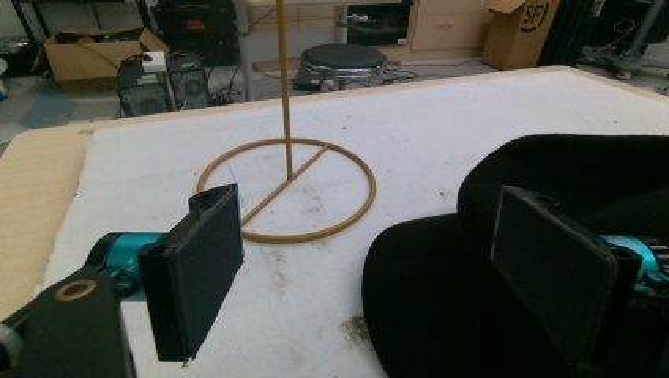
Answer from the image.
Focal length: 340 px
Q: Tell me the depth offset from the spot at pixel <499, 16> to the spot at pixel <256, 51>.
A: -1.05 m.
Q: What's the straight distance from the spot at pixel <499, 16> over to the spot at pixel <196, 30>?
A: Around 2.39 m.
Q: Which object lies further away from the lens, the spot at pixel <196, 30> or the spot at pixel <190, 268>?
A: The spot at pixel <196, 30> sits farther back.
